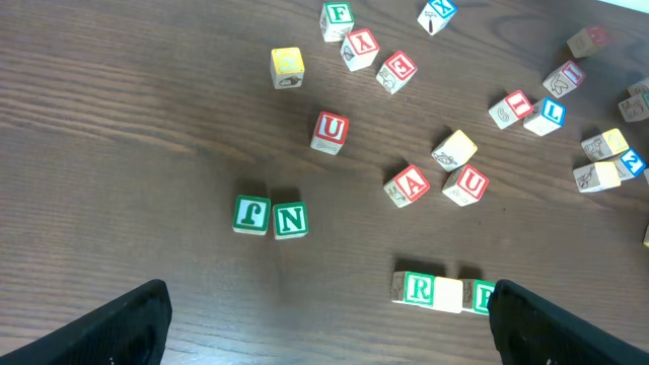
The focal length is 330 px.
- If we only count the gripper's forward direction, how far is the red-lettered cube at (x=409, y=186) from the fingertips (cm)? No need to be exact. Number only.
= 23
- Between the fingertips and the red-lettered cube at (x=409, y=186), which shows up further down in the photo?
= the fingertips
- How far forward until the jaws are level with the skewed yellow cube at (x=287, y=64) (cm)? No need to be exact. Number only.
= 29
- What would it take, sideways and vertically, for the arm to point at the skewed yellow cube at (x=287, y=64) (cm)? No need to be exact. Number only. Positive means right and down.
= [-4, -3]
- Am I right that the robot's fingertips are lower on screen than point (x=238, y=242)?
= yes
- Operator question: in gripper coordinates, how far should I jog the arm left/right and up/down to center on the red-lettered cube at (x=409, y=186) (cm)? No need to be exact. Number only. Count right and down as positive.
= [8, 8]
